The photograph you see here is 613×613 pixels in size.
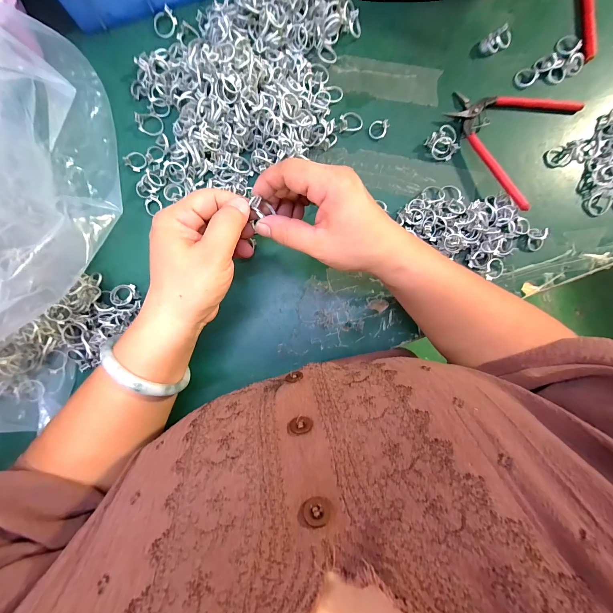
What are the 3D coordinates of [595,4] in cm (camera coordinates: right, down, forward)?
(32.5, -34.0, 32.5)

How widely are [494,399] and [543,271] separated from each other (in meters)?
0.22

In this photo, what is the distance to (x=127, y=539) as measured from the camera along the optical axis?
13.5 centimetres

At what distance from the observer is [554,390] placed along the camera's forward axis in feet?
0.67

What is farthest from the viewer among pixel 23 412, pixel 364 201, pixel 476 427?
pixel 23 412

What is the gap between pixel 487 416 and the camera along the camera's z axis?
16.2 centimetres

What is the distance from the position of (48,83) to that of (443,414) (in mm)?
429

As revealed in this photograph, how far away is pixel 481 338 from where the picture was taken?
0.804ft

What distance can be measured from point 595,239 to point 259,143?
38.6 cm

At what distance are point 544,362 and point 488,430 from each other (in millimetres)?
117

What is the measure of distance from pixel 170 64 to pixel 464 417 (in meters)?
0.42

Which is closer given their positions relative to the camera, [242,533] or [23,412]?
[242,533]

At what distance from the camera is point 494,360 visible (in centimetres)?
24.7

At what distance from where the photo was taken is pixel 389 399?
0.17 meters

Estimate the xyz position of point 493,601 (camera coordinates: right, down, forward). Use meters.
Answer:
(0.069, 0.108, 0.106)

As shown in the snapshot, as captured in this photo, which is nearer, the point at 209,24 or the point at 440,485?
the point at 440,485

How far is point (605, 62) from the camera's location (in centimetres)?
33.5

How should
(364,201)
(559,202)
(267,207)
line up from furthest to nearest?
(559,202) > (267,207) > (364,201)

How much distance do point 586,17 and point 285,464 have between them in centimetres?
55.4

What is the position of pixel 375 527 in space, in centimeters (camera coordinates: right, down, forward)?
(3.1, 10.1, 13.1)

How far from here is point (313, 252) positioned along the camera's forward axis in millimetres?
218

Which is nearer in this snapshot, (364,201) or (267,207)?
(364,201)

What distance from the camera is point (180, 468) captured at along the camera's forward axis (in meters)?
0.15
